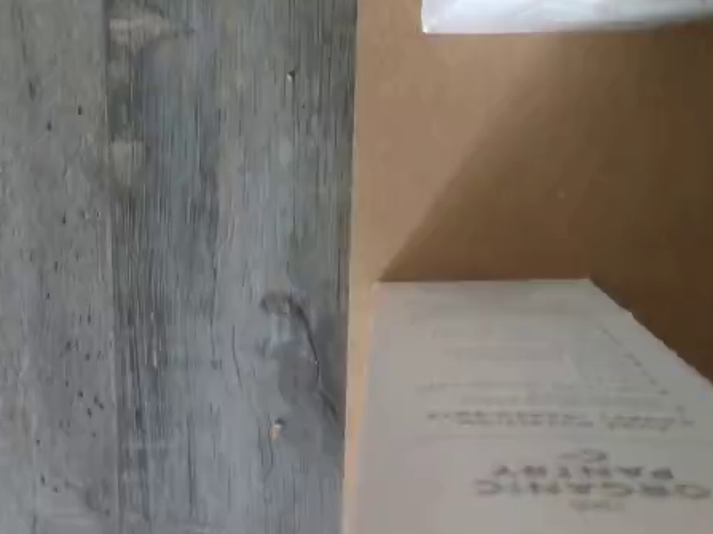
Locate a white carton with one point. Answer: (568, 431)
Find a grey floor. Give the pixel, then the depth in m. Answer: (74, 223), 0.36 m
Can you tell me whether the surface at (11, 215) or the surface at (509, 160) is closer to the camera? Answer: surface at (509, 160)
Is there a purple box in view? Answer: no
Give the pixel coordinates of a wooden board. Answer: (520, 160)
